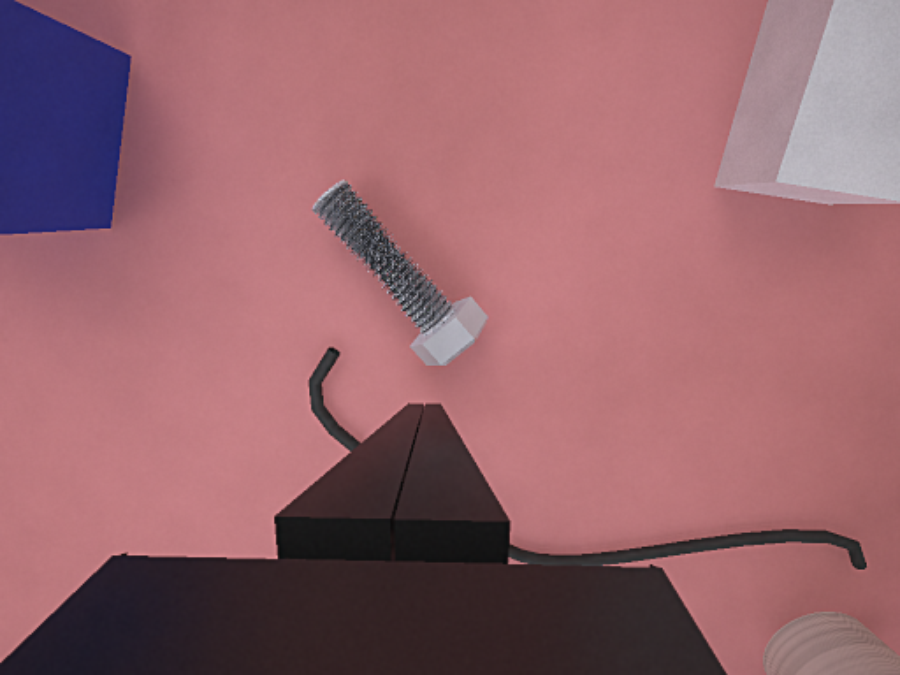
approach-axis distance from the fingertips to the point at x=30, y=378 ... 0.9 centimeters.
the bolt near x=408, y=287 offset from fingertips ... Left 0.4 centimeters, up 5.1 centimeters, back 1.0 centimeters.
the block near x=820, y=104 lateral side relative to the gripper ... Right.
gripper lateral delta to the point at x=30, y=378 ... Left 15.9 centimeters.
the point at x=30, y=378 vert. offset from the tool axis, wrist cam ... Up 1.2 centimeters.
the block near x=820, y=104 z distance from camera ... 12.6 centimeters.
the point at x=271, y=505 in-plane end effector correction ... Left 6.8 centimeters, down 4.7 centimeters.
